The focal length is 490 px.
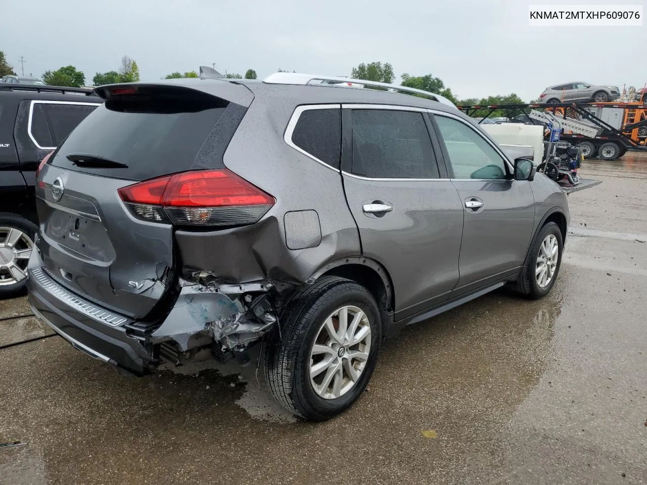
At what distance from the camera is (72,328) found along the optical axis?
2486 millimetres

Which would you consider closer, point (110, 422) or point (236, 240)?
point (236, 240)

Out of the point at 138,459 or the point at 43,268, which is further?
the point at 43,268

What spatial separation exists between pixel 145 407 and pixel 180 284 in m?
1.06

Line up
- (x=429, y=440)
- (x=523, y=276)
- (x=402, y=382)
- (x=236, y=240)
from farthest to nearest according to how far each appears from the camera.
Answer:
(x=523, y=276) > (x=402, y=382) > (x=429, y=440) > (x=236, y=240)

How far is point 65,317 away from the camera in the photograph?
8.31 ft

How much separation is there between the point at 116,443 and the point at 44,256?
3.85ft

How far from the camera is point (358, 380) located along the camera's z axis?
2.89m

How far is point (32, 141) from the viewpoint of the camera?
4.30 metres

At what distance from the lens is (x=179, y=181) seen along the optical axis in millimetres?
2182

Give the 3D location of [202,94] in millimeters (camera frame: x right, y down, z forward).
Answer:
(-583, -712, 2367)

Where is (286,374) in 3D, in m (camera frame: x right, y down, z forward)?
(-0.18, 0.66, 2.46)

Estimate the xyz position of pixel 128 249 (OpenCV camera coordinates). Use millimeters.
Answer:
(-912, 32, 2297)

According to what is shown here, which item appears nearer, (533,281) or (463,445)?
(463,445)

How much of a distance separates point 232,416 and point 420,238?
1.52 metres

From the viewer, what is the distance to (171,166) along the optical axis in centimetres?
225

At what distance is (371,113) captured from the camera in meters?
2.97

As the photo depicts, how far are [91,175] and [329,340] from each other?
4.92ft

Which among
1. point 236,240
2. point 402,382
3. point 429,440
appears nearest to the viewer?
point 236,240

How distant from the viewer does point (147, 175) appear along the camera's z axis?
2.28 m

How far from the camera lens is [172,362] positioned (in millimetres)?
2238

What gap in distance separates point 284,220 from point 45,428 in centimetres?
175

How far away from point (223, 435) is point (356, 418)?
2.46ft
